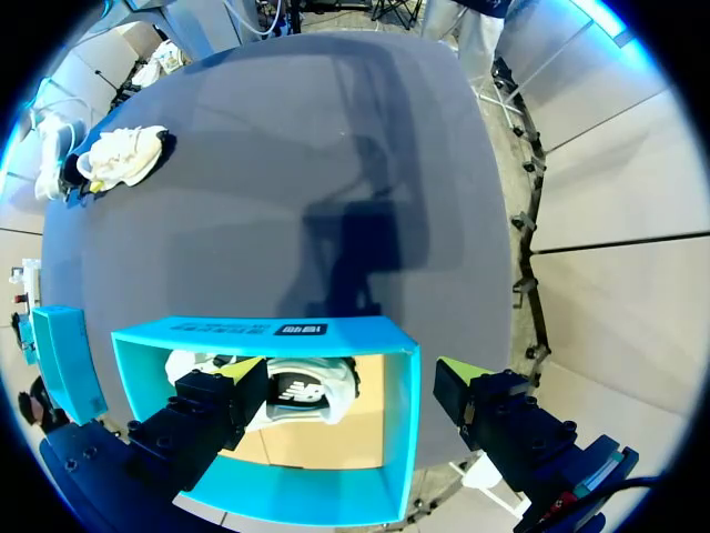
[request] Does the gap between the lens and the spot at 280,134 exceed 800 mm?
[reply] no
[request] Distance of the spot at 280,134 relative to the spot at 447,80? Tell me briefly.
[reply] Best guess: 371 mm.
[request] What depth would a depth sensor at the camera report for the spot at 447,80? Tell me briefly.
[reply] Estimated at 345 mm.
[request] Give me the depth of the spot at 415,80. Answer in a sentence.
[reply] I'd say 341 mm.
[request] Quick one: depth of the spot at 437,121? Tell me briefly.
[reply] Roughly 341 mm from the viewpoint.
